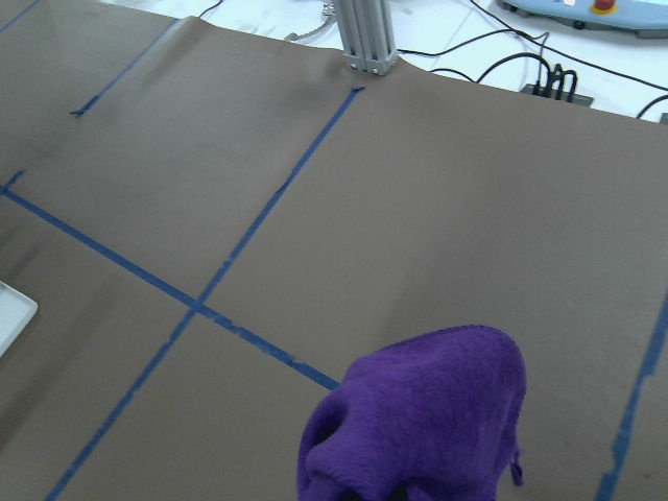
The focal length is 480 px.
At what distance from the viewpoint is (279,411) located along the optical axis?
17.05 inches

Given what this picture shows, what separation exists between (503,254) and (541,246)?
0.115 feet

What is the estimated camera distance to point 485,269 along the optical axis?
1.509ft

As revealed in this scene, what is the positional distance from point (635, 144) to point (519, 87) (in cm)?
23.7

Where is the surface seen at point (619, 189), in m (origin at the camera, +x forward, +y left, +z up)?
(0.472, -0.278, 0.058)

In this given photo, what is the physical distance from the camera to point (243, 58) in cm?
72.6

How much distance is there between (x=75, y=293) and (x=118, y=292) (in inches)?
2.26

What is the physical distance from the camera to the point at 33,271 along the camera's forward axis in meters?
0.592

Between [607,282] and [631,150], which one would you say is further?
[631,150]

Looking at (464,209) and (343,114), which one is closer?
(464,209)

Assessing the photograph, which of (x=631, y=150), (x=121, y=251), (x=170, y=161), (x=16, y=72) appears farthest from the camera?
(x=16, y=72)

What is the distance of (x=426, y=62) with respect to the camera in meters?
0.792

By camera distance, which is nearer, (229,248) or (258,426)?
(258,426)

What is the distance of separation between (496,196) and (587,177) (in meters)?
0.091

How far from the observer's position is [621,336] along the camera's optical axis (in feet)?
1.316

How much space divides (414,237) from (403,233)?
0.013 metres

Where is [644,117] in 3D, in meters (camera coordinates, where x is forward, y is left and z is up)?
(0.607, -0.390, 0.166)

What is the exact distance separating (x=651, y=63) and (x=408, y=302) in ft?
1.719

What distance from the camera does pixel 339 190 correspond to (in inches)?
21.70

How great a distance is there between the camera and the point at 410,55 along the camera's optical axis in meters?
0.811

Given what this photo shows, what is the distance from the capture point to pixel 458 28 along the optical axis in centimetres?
81.5

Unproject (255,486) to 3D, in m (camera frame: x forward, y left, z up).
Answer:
(0.404, 0.067, -0.199)

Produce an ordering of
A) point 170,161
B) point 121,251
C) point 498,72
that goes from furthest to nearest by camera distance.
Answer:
point 498,72 → point 170,161 → point 121,251
